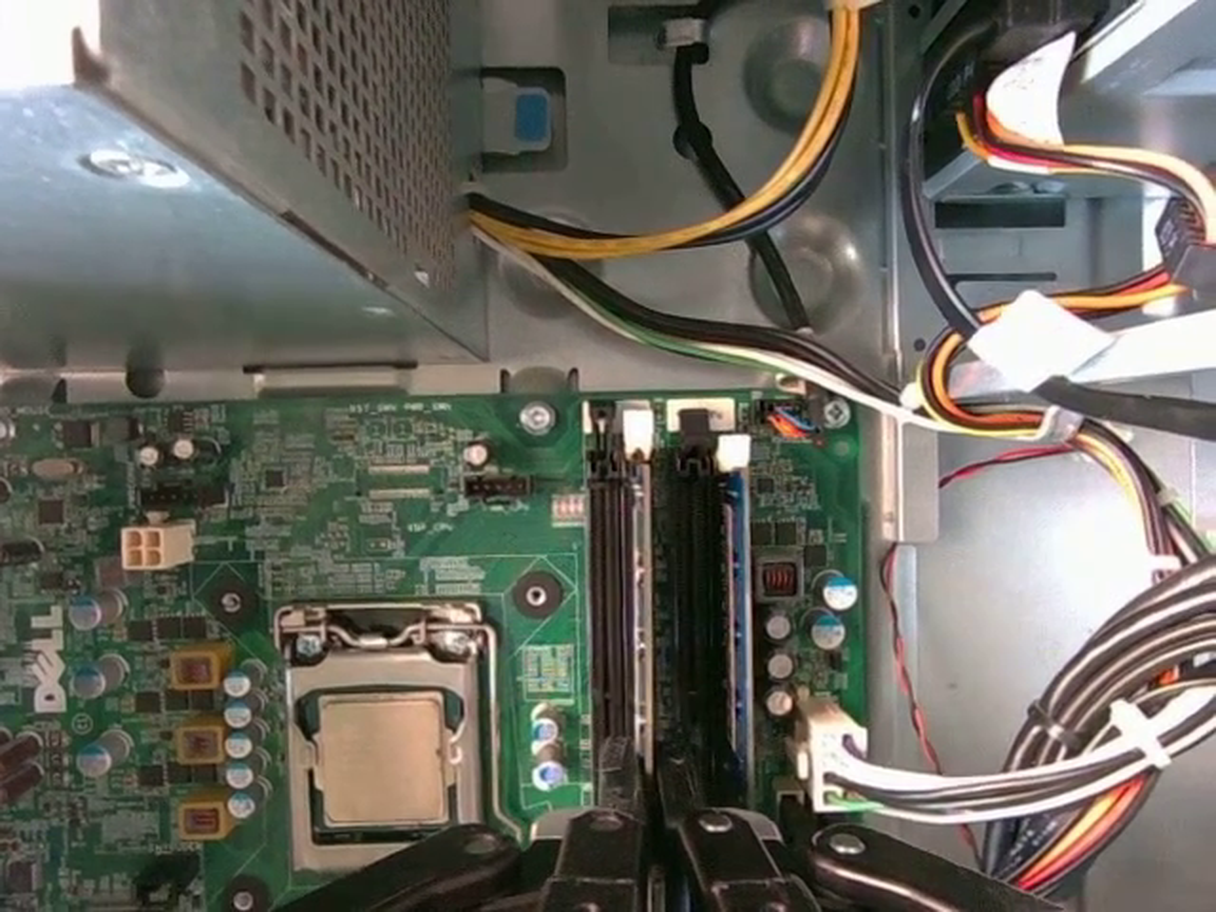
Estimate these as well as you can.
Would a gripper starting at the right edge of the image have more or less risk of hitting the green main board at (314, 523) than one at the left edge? less
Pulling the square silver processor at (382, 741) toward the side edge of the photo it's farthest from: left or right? right
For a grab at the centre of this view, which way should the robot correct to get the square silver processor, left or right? left
